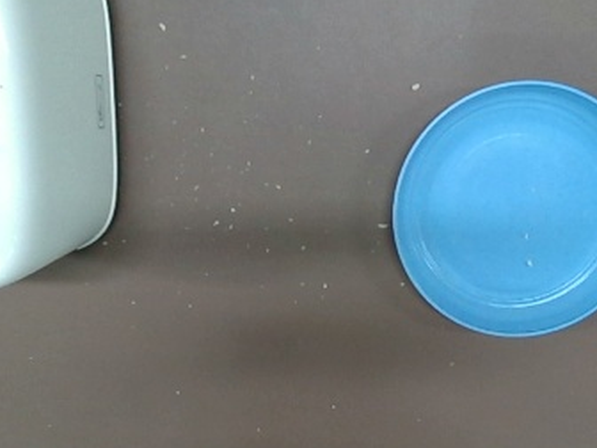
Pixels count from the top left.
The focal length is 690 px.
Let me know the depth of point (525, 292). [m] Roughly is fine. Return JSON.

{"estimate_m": 0.54}

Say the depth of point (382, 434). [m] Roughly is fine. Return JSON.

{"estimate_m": 0.59}

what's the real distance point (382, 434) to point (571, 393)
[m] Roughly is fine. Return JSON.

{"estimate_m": 0.16}

